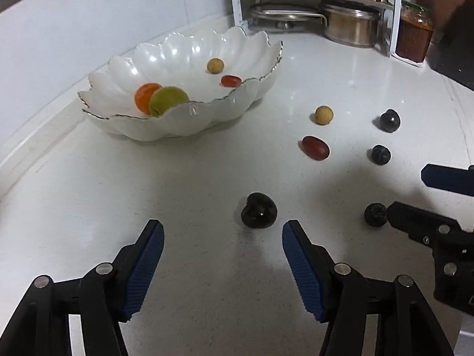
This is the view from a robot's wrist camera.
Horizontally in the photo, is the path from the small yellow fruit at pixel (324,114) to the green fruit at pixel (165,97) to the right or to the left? left
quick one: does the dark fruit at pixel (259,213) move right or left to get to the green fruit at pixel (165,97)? left
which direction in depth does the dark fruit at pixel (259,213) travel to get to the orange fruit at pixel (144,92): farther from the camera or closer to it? farther
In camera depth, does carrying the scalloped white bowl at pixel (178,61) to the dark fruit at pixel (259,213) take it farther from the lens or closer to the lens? closer
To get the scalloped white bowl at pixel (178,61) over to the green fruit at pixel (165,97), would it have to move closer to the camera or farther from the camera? closer
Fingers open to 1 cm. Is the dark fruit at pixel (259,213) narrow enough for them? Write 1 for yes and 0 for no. 0
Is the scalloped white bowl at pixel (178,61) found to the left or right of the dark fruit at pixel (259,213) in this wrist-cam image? left
